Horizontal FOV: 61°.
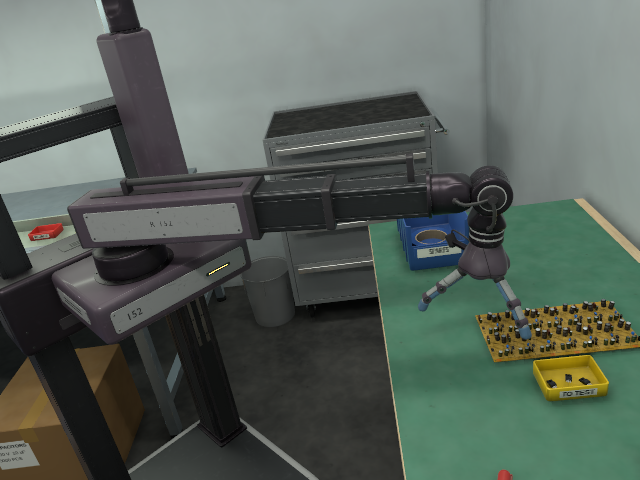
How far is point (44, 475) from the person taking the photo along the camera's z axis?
182.1 centimetres

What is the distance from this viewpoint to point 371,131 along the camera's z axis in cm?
213.7

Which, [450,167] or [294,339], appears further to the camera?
[450,167]

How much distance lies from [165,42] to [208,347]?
5.039ft

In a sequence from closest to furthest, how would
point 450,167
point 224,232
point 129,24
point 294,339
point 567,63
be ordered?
point 224,232
point 129,24
point 567,63
point 294,339
point 450,167

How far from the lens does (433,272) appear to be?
1322mm

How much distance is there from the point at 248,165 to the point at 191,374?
1.33 metres

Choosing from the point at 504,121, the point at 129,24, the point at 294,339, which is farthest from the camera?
the point at 294,339

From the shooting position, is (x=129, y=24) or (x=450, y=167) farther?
(x=450, y=167)

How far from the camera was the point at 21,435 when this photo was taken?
68.43 inches

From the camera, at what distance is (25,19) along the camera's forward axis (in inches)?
94.71

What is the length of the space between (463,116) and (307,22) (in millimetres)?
838

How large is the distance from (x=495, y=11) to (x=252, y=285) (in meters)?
1.55

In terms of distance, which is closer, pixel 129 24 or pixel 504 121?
pixel 129 24

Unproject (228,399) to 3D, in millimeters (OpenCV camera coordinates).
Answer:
(-274, 478, 1638)

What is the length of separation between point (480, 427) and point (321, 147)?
1.44 meters

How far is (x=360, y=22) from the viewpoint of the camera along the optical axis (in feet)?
7.83

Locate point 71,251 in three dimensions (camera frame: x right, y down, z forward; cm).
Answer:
(-55.2, 2.6, 121.3)

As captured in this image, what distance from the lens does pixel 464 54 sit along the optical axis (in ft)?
8.01

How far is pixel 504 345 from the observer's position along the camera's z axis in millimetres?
1042

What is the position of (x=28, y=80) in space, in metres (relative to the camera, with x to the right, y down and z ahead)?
(-1.348, -0.738, 2.525)

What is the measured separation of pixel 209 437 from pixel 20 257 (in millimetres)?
847

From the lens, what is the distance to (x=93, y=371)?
1.94m
